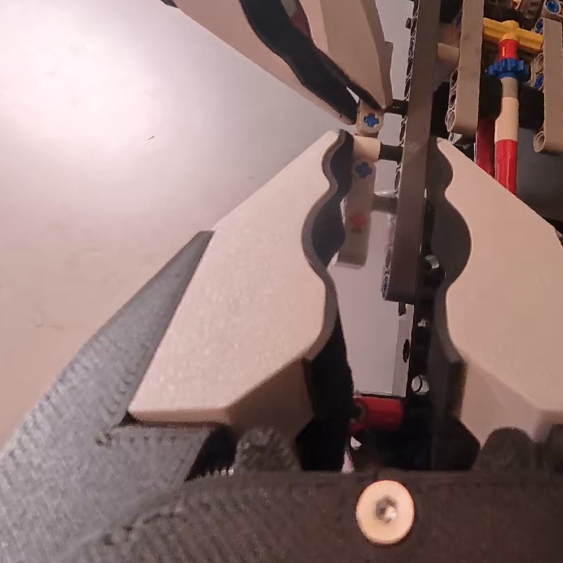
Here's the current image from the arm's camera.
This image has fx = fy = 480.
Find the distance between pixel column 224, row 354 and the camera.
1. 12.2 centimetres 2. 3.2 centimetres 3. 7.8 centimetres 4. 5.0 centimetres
3
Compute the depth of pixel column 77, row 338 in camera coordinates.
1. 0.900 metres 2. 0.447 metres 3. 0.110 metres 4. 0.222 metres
4
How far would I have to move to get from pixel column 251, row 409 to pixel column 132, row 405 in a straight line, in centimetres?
1.6 centimetres.
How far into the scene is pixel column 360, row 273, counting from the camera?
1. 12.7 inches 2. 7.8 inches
2
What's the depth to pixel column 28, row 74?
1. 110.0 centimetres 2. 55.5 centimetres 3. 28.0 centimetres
3
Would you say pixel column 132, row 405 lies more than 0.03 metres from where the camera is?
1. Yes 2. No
1
